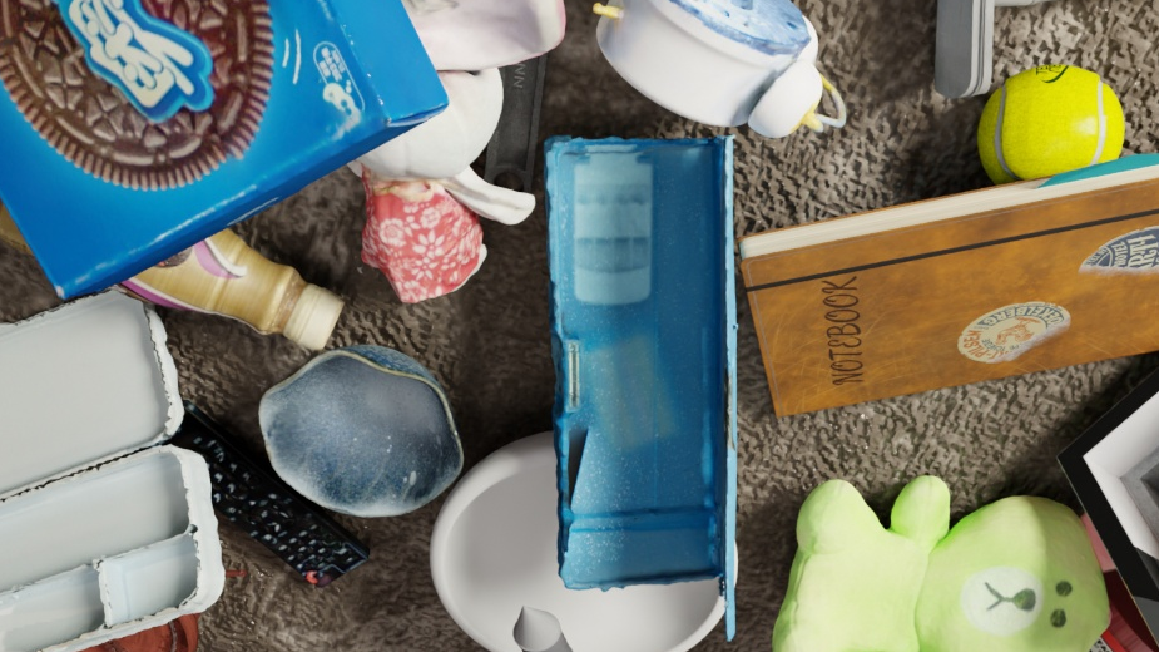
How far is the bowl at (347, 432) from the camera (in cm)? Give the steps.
Endpoints: (260, 430), (458, 432)
Real size: about 11.1 cm
Size in pixels = sqrt((458 - 260)^2 + (432 - 430)^2) = 198 px
Focal length: about 1150 px
Distance = focal length * real size / size in pixels = 1150 * 11.1 / 198 = 64.5 cm
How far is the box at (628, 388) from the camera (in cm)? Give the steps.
Endpoints: (723, 136), (730, 640)
Real size: about 23.9 cm
Size in pixels = sqrt((730 - 723)^2 + (640 - 136)^2) = 504 px
Distance = focal length * real size / size in pixels = 1150 * 23.9 / 504 = 54.5 cm
